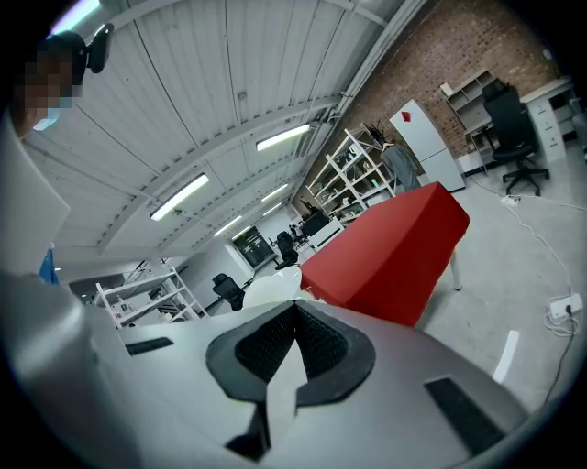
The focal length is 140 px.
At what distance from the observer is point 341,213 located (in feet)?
12.630

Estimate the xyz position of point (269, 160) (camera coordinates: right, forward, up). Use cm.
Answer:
(-68.9, 285.9, 169.0)

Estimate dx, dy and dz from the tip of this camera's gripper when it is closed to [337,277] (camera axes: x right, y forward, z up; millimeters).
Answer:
(119, 285, -68)

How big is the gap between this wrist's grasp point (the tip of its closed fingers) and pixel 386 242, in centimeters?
37.2

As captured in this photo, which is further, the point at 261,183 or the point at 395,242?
the point at 261,183

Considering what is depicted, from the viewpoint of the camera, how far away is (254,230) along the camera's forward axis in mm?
4266

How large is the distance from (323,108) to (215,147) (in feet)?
6.944

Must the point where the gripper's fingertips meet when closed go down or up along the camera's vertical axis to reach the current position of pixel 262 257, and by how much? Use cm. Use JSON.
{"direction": "down", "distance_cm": 64.0}

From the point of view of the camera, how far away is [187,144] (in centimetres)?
117.6

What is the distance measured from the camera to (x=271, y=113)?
1562 millimetres

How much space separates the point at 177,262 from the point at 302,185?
4.663 meters

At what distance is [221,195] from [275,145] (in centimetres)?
159.0

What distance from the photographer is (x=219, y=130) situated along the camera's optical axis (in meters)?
1.334

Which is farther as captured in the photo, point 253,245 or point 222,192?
point 253,245

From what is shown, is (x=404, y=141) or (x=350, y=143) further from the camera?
(x=350, y=143)

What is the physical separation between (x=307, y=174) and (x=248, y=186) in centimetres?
220.7

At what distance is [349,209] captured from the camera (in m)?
3.443

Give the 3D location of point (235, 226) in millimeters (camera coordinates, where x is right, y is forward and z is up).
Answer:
(-2000, 4065, 284)

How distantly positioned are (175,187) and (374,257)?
8.176 feet

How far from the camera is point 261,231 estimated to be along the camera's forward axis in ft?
14.275

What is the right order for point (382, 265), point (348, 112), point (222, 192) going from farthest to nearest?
point (222, 192) → point (348, 112) → point (382, 265)

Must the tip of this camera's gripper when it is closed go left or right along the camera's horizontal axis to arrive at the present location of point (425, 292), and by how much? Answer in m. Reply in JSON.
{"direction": "right", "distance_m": 0.397}

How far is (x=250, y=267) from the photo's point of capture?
4.186 m

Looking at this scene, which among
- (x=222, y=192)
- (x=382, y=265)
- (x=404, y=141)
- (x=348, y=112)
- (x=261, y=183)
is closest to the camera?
(x=382, y=265)

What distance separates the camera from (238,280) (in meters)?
3.968

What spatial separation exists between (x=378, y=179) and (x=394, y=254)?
2705 millimetres

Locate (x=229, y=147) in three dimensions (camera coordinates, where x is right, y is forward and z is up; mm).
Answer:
(-1036, 1722, 1316)
